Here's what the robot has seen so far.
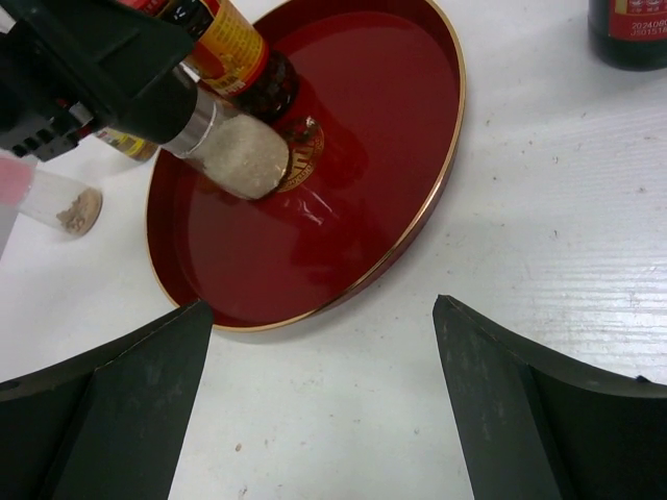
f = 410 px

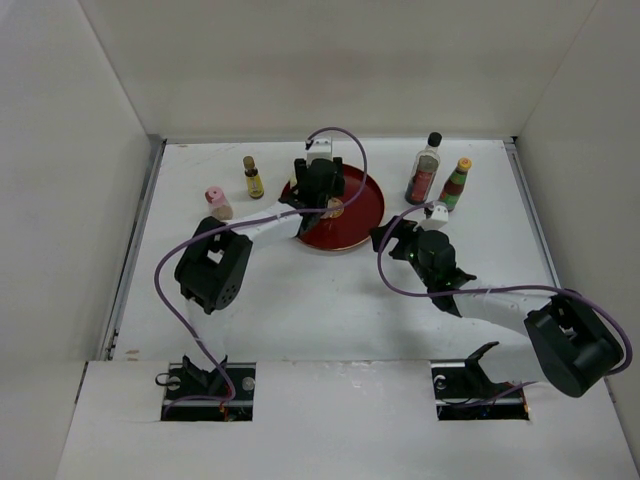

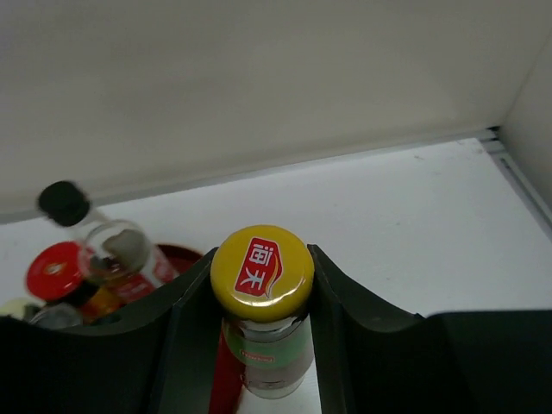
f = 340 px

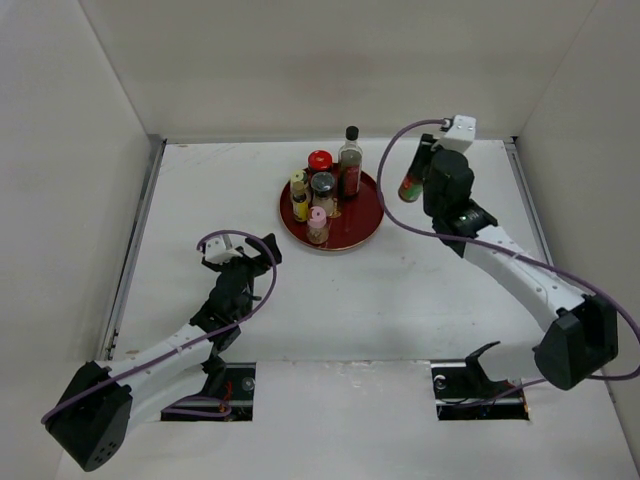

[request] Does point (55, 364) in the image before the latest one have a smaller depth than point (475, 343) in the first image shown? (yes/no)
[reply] Yes.
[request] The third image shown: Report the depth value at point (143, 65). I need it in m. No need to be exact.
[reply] 0.42 m.
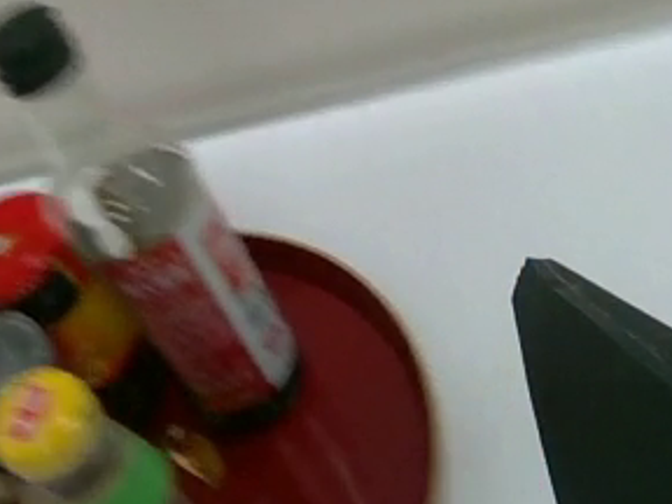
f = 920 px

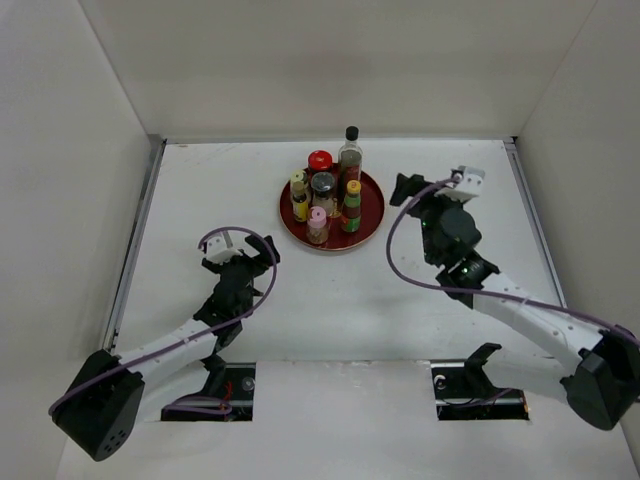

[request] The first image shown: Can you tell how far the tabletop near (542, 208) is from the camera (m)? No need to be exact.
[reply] 0.22 m.
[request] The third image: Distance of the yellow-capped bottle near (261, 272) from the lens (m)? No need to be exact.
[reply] 0.11 m.
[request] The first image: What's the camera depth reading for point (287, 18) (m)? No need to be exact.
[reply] 0.38 m.
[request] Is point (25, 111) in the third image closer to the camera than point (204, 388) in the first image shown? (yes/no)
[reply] No.
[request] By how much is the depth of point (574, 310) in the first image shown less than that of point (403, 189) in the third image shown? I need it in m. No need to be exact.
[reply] 0.33 m.
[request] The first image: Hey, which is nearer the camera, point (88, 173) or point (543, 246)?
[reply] Point (543, 246).
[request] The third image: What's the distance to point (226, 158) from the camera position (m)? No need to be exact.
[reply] 0.58 m.
